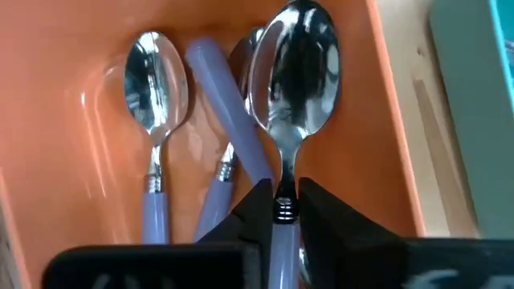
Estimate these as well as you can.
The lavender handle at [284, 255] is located 1.1 in from the end effector's fingertips.
